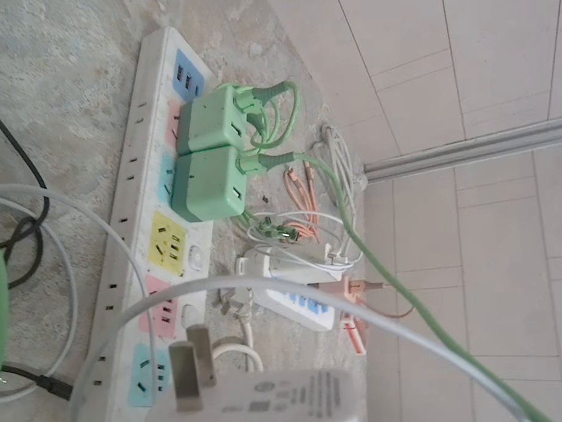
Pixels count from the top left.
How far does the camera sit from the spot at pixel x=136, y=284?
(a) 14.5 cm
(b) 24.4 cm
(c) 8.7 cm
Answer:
(b)
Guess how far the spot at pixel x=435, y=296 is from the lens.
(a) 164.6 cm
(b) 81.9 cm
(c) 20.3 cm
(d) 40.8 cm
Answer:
(b)
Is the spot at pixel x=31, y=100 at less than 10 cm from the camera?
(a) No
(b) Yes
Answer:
(a)
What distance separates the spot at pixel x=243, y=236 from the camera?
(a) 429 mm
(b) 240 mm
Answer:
(a)
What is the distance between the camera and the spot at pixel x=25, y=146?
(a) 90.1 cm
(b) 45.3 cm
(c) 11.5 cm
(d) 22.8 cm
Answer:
(d)
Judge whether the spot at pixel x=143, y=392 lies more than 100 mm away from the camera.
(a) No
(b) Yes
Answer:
(b)
